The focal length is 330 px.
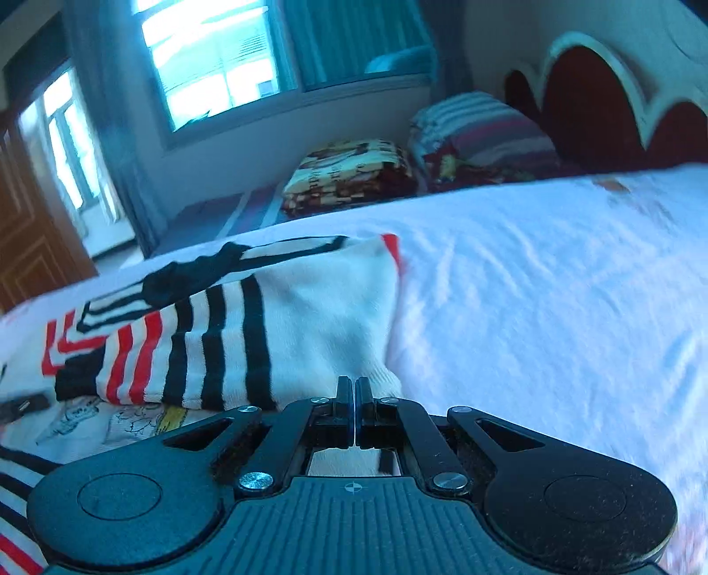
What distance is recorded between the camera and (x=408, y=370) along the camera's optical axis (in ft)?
0.700

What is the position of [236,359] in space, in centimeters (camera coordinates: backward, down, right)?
(-24.1, 4.2, -9.0)

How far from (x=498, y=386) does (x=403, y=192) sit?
1.082 meters

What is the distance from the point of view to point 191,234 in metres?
1.352

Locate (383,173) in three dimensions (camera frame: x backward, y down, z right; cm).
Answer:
(-111.9, -47.6, 11.3)

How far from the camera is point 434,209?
399 millimetres

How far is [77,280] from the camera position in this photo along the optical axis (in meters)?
1.805

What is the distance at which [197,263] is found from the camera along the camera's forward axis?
1.306 feet

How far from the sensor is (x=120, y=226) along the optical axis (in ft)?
9.507

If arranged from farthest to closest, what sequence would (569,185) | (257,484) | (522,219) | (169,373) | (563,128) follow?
(563,128), (569,185), (522,219), (169,373), (257,484)

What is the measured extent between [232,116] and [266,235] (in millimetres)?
1550

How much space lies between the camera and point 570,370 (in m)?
0.180

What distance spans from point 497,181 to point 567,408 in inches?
44.35

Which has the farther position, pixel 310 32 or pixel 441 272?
pixel 310 32

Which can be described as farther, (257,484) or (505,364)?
(505,364)

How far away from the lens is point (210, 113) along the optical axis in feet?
5.216

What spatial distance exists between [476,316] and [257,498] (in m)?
0.223

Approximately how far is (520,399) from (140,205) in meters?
1.994

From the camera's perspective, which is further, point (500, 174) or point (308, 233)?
point (500, 174)

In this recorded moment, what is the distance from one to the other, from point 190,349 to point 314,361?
119 millimetres

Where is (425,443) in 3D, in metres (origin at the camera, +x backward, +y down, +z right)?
(-0.068, 0.031, 0.016)

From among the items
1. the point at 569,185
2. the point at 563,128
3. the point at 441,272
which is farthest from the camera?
the point at 563,128

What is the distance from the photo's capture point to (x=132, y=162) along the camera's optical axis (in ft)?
4.693
